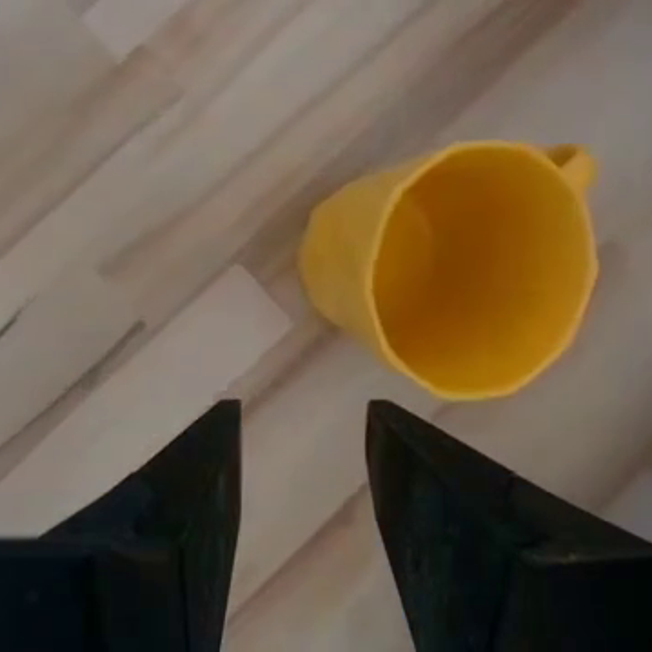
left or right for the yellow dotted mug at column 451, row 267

Easy: right.

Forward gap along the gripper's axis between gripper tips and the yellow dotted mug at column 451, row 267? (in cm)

17.7 cm more.

